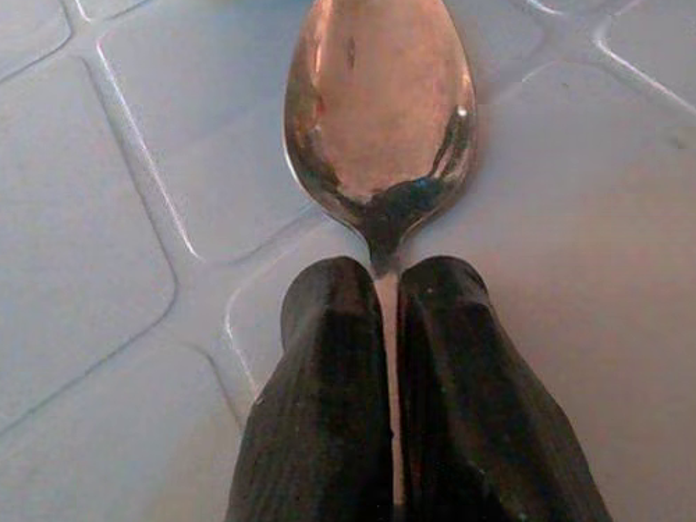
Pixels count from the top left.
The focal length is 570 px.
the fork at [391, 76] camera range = Fork not found.
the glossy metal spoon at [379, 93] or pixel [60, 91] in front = The glossy metal spoon at [379, 93].
